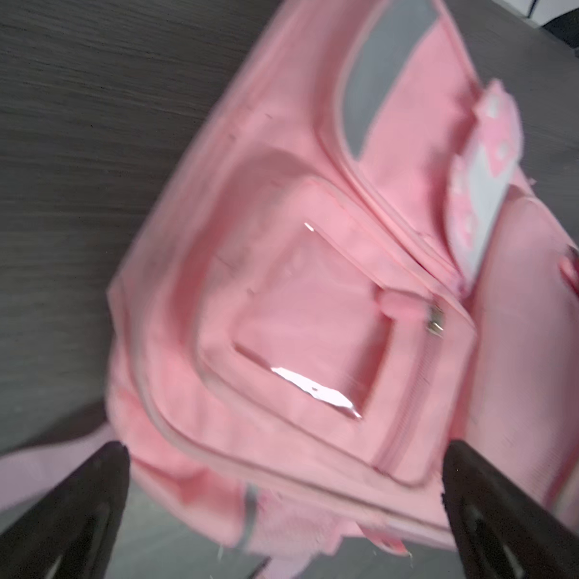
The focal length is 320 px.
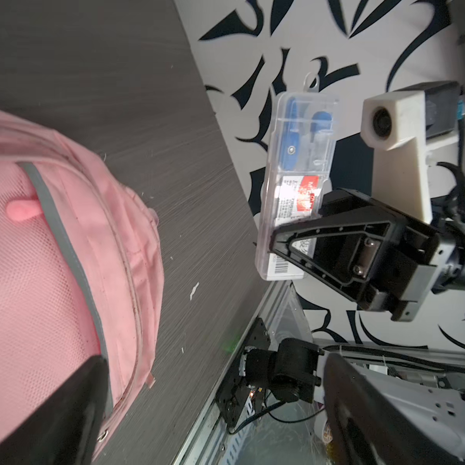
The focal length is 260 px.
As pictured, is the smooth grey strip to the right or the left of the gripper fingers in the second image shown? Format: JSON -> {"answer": "left"}
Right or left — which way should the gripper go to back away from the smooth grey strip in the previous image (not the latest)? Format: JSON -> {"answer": "left"}
